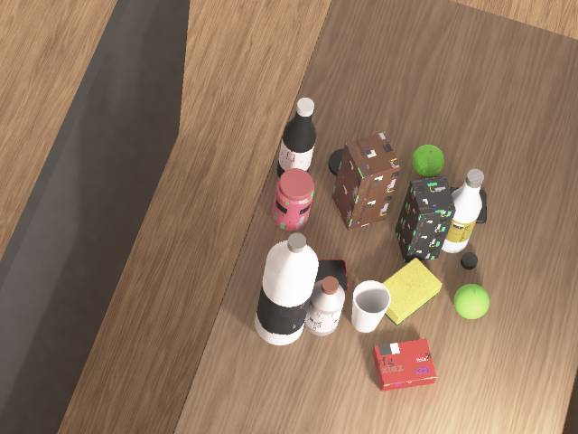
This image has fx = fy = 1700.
1. How far into the scene is the bottle located at x=298, y=139, counting from the camera?
Looking through the camera, the bottle located at x=298, y=139 is about 3.08 m away.
2. what is distance of the box located at x=404, y=364 to the camera
The image puts the box located at x=404, y=364 at a depth of 3.02 m.
3. What's the distance to the cap located at x=469, y=260 from the camera position?
The distance between the lens and the cap located at x=469, y=260 is 3.15 m.
4. Say the depth of pixel x=367, y=178.
Pixel x=367, y=178 sits 3.01 m from the camera.
5. In this picture, how far from the camera is pixel x=489, y=136?
The camera sees pixel x=489, y=136 at a depth of 3.31 m.
6. What depth does the camera see pixel x=181, y=103 at?
Measured from the camera, pixel x=181, y=103 is 4.10 m away.
7. I want to know how far pixel x=384, y=197 is from the camera.
The distance between the lens and pixel x=384, y=197 is 3.11 m.
